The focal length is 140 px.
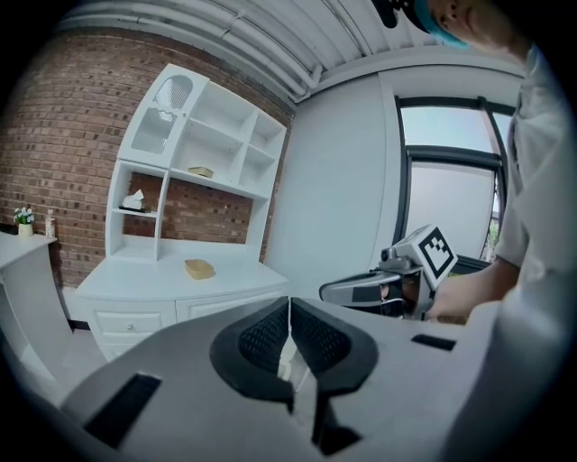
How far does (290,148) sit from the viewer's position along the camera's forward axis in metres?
1.498

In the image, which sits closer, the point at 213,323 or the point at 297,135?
the point at 213,323

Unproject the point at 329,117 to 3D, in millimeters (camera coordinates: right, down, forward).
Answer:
(426, -1190, 1154)

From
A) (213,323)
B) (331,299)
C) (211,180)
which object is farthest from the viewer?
(211,180)

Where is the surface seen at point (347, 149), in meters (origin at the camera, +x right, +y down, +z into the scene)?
(0.497, -0.695, 1.002)

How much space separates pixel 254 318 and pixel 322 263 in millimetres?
1039

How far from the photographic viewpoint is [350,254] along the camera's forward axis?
90.9 cm

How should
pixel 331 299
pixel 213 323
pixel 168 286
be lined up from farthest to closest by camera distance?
1. pixel 168 286
2. pixel 331 299
3. pixel 213 323

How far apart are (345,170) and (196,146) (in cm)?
116.2

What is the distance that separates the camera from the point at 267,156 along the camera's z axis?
0.994m

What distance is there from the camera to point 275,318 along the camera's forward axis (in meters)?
0.083

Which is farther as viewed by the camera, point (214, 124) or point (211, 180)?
point (214, 124)

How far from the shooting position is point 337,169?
1052 mm

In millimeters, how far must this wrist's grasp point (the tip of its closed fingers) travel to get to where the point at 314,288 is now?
1057

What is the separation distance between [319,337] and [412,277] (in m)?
0.149

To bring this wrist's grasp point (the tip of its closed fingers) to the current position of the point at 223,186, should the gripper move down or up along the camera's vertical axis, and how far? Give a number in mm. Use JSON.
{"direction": "up", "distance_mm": 365}

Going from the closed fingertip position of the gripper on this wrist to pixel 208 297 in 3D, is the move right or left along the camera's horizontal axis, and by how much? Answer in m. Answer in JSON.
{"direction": "left", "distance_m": 0.345}

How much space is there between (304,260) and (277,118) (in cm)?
163.3

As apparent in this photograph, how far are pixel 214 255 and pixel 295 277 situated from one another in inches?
28.17

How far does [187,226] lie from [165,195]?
0.325m

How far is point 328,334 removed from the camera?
0.214 ft

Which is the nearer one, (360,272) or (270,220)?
(360,272)

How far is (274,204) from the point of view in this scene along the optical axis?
152.6 centimetres

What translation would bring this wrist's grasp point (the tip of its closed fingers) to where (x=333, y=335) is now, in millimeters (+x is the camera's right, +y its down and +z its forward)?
(16, 3, -48)

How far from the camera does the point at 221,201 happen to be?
3.618ft

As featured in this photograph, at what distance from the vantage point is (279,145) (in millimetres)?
1051

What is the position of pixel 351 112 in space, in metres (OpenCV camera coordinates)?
(0.594, -1.136, 0.988)
